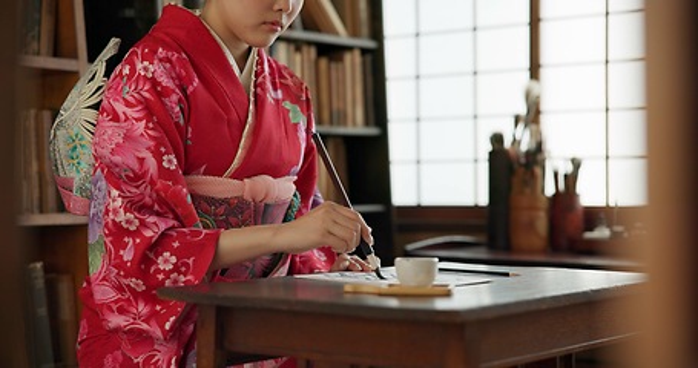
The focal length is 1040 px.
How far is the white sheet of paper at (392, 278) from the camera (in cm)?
178.5
